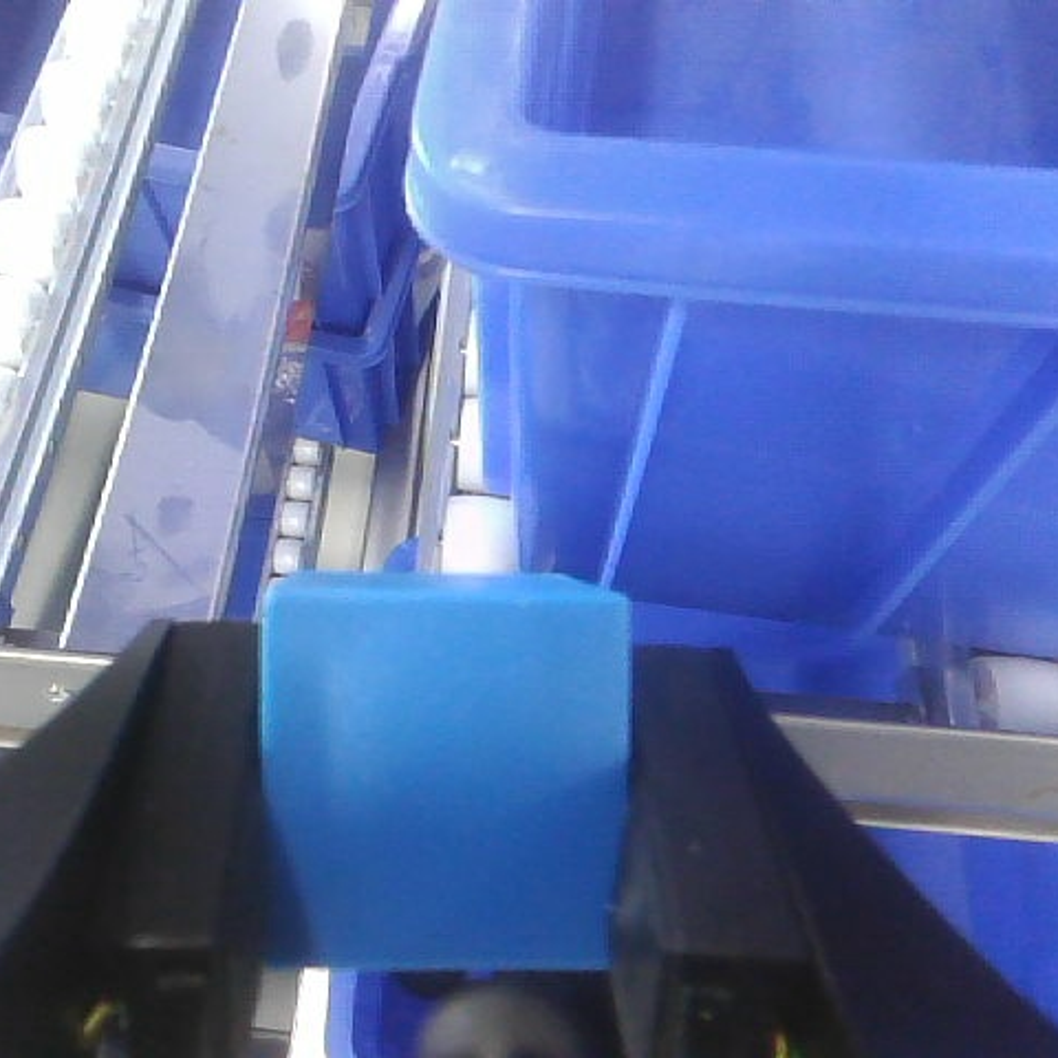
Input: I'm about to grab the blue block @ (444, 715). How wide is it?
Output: 3.3 cm
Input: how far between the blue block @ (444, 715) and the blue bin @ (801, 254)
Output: 9.5 cm
